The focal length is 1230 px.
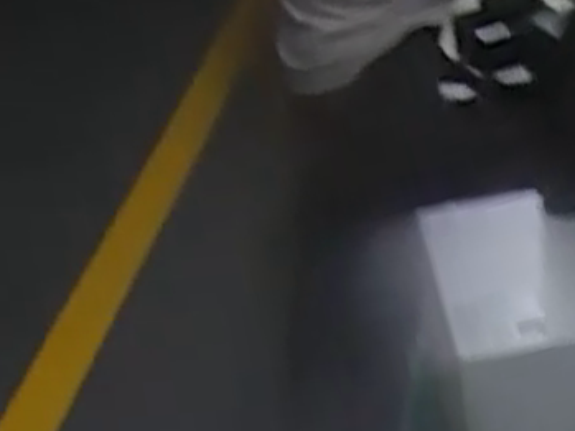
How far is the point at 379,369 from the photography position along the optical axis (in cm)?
152.2

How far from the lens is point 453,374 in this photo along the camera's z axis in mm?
555

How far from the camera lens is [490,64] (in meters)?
1.00

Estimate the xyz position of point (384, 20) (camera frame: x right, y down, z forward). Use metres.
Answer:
(0.113, -0.226, 1.417)

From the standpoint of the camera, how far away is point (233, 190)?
5.196 ft

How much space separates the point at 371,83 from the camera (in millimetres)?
1465

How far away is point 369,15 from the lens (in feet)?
4.65

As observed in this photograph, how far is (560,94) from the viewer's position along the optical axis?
92.4 cm

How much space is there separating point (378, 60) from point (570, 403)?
918mm

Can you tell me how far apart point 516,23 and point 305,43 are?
0.56m

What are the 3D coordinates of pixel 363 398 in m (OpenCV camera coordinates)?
(0.097, 0.233, 1.558)

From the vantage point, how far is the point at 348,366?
1.54 meters

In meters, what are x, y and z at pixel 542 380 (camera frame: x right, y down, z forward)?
(0.117, 0.076, 0.560)

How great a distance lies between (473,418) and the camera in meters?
0.57
